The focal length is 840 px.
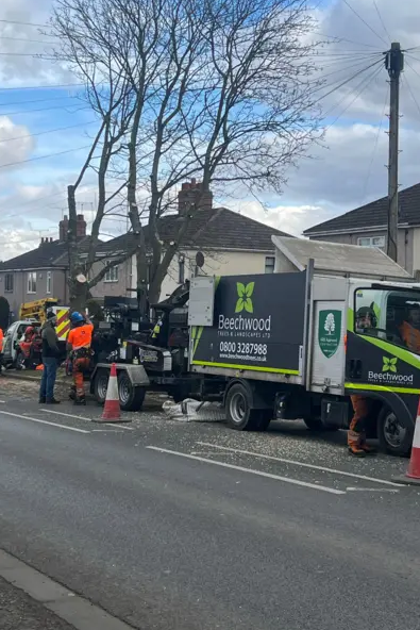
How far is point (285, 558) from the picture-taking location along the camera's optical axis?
6272mm

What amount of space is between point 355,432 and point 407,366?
112cm

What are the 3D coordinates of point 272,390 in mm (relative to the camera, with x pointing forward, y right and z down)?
(13697, 1024, 1223)

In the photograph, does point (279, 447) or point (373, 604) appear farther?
point (279, 447)

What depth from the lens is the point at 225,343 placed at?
1444 centimetres

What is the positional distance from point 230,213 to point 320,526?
144 ft

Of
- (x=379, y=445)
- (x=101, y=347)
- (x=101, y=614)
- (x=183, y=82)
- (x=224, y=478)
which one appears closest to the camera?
(x=101, y=614)

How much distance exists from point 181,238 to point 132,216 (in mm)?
1571

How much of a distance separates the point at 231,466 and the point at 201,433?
3.22m

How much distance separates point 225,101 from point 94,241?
606 centimetres

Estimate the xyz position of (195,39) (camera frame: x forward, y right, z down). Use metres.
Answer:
(22.70, -0.41, -7.51)

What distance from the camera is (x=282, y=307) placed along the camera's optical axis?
13.1 m

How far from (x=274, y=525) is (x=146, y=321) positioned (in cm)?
1045

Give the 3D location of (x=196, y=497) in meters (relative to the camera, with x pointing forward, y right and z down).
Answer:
(8.40, -0.14, 1.82)

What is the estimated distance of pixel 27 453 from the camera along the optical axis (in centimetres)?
1097

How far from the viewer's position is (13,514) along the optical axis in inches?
299

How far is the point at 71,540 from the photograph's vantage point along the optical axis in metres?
6.75

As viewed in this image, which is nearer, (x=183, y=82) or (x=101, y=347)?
(x=101, y=347)

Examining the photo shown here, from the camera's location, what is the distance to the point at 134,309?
17.6 meters

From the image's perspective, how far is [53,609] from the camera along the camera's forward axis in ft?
16.6

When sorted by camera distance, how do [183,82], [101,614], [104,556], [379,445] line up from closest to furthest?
[101,614] → [104,556] → [379,445] → [183,82]

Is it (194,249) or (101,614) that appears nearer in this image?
(101,614)

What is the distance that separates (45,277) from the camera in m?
59.3
